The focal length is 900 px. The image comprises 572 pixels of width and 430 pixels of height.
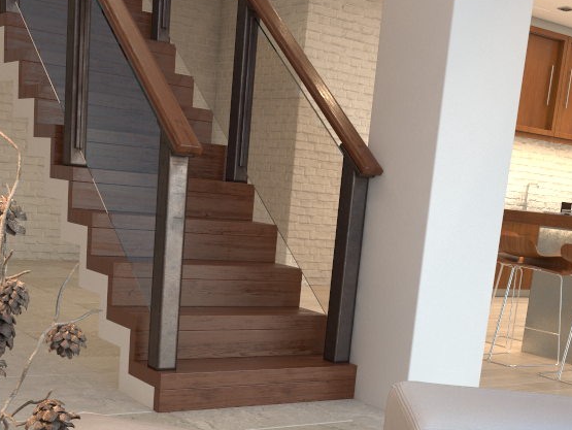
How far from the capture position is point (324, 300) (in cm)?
422

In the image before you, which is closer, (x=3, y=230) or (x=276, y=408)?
(x=3, y=230)

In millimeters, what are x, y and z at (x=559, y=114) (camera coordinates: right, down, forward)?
(2904, -1037, 9874)

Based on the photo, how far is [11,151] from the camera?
8.68 metres

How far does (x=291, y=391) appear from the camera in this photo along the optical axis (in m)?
3.88

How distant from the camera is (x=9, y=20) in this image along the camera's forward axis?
5.13 m

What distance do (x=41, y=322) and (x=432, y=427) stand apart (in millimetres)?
3946

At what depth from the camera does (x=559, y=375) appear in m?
4.99

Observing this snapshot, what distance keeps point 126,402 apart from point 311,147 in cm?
151

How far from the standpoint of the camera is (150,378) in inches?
141

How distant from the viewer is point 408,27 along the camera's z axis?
156 inches

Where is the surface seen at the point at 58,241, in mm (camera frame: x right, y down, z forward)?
(-2223, 274, 8975)

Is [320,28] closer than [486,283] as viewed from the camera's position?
No

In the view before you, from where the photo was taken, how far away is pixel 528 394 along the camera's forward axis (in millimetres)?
2051

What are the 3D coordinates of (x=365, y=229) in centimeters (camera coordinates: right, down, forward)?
(36, 7, 410)

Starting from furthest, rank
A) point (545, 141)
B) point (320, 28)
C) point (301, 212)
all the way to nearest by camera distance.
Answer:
point (545, 141) → point (320, 28) → point (301, 212)

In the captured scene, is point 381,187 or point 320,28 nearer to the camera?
point 381,187

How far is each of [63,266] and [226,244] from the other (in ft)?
14.4

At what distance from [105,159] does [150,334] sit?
35.8 inches

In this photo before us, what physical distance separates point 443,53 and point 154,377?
5.70 ft

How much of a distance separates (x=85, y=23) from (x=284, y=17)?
467 cm

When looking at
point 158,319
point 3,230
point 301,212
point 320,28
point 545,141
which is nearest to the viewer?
point 3,230

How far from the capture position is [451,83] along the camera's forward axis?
149 inches
